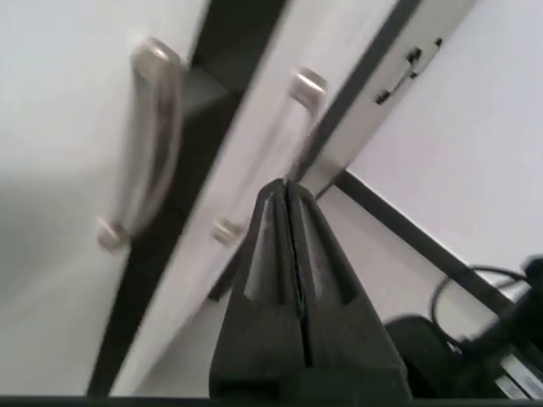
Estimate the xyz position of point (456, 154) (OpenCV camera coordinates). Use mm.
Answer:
(632, -169, 1293)

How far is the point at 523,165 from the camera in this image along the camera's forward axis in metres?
1.217

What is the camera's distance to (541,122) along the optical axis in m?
1.145

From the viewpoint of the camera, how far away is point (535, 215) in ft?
4.058

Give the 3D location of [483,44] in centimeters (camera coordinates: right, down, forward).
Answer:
(61.0, -45.9, 108.9)

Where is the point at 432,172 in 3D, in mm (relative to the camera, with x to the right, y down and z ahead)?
(575, -112, 1351)

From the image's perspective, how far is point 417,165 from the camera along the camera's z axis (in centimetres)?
132.8

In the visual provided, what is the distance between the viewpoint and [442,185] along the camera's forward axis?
135.6 cm

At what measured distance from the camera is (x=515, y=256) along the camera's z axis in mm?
1321

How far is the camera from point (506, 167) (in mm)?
1243

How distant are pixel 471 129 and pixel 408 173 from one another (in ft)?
0.784

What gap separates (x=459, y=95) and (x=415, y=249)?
0.577 metres

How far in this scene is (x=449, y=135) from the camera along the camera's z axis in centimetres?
127.4

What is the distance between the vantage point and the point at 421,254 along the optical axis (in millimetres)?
1439
